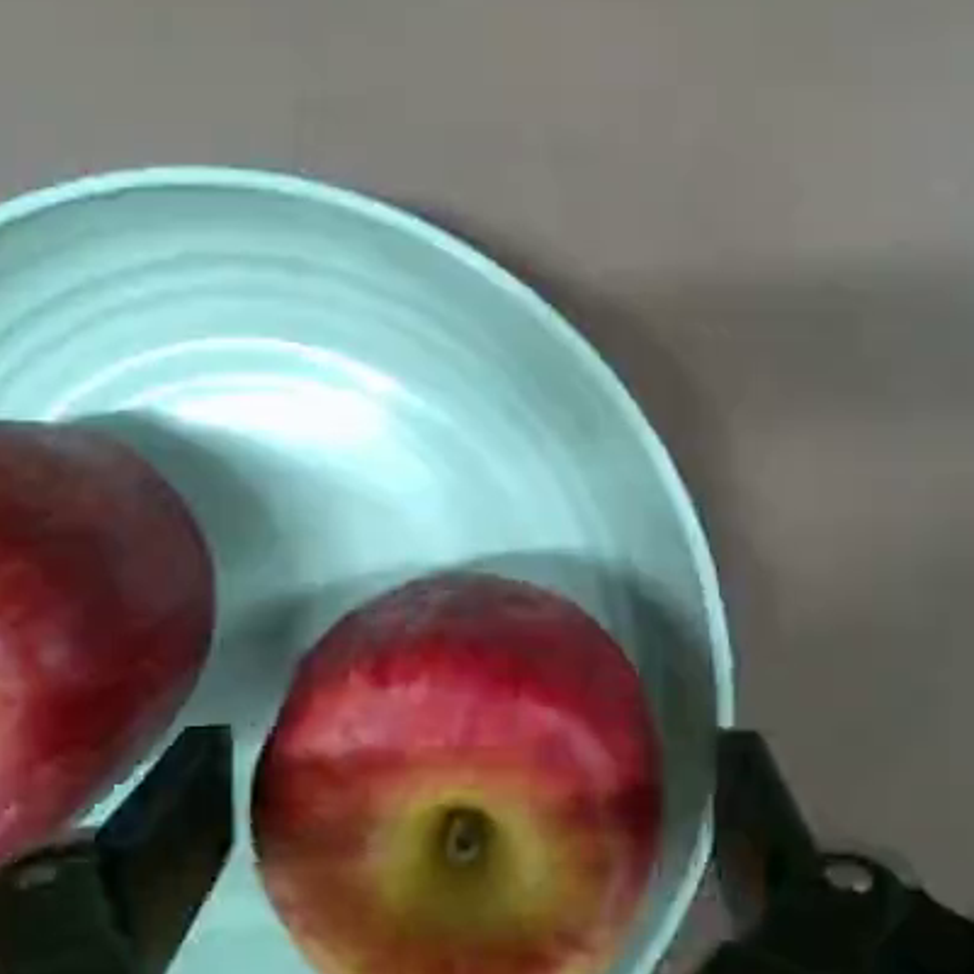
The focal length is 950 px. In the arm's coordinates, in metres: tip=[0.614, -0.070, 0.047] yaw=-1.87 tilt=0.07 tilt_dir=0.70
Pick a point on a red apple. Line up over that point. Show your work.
Red apple: pixel (460, 788)
Spot straight below the gripper: (476, 753)
Gap right in the image ≈ -0.001 m
Gap up in the image ≈ 0.002 m
Image right, in the arm's axes = (cos(yaw), sin(yaw)) = (cos(-1.87), sin(-1.87)) = (-0.295, -0.956)
Image up, in the arm's axes = (-sin(yaw), cos(yaw)) = (0.956, -0.295)
Move = gap right × image right + gap up × image up = -0.001 × (-0.295, -0.956) + 0.002 × (0.956, -0.295) = (0.002, 0.000) m
New position = tip + move = (0.614, -0.070) + (0.002, 0.000) = (0.616, -0.070) m
Length of the move = √(0.002² + 0.000²) = 0.002 m
Lined up already (within 0.02 m)? 0.002 < 0.02, so yes
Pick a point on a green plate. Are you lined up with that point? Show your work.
Green plate: pixel (372, 411)
Spot straight below the gripper: (476, 753)
Gap right in the image ≈ -0.025 m
Gap up in the image ≈ 0.055 m
Image right, in the arm's axes = (cos(yaw), sin(yaw)) = (cos(-1.87), sin(-1.87)) = (-0.295, -0.956)
Image up, in the arm's axes = (-sin(yaw), cos(yaw)) = (0.956, -0.295)
Move = gap right × image right + gap up × image up = -0.025 × (-0.295, -0.956) + 0.055 × (0.956, -0.295) = (0.060, 0.008) m
New position = tip + move = (0.614, -0.070) + (0.060, 0.008) = (0.674, -0.062) m
Length of the move = √(0.060² + 0.008²) = 0.061 m
Lined up (within 0.02 m)? 0.061 ≥ 0.02, so no
